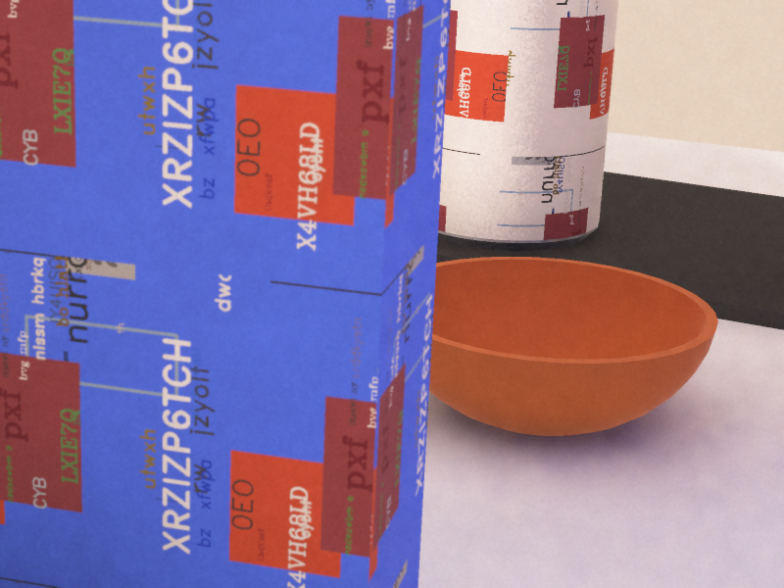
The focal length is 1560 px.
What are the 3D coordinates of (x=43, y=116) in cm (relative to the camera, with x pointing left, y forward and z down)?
(4.9, 21.9, -2.5)

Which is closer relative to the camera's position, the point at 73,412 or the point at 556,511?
the point at 73,412

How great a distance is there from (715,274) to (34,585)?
35.0 cm

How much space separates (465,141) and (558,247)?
53 millimetres

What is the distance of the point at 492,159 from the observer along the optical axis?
548 millimetres

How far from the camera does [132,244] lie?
221 mm

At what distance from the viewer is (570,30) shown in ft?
1.763

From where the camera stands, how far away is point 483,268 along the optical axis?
18.16 inches

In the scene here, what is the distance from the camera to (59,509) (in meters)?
0.237

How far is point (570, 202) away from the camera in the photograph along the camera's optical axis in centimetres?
56.0

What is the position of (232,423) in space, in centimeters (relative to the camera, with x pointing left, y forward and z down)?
(2.3, 22.6, 1.9)

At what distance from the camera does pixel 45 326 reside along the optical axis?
0.229 m

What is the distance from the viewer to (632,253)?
56.6 centimetres

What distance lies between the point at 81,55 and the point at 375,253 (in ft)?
0.160

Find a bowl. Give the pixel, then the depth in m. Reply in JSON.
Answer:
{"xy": [561, 327], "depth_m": 0.461}

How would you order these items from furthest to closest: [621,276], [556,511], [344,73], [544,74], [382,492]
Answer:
1. [544,74]
2. [621,276]
3. [556,511]
4. [382,492]
5. [344,73]

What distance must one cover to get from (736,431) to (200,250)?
24.0 centimetres

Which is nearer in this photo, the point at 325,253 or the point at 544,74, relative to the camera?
the point at 325,253
